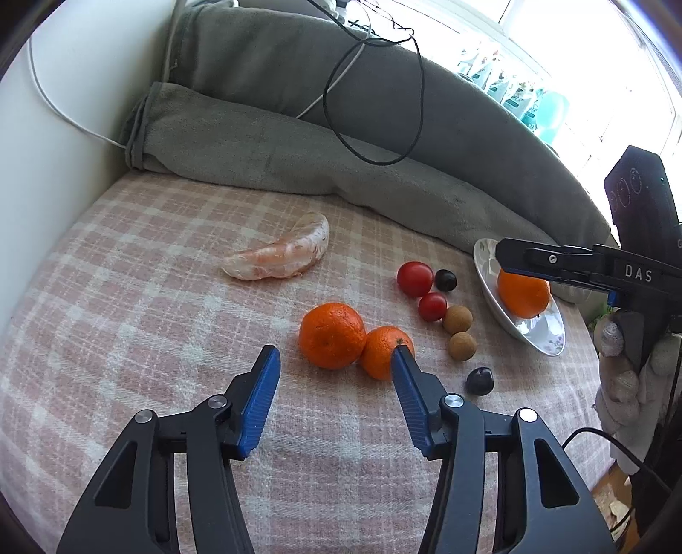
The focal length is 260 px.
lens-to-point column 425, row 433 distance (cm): 6.2
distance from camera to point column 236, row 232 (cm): 21.1
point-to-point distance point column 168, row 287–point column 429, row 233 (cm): 29.0
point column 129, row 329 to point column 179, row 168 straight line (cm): 18.4
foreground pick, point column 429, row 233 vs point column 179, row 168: point column 179, row 168
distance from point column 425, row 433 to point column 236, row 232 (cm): 20.3
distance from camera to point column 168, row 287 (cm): 15.8
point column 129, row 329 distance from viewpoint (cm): 12.8
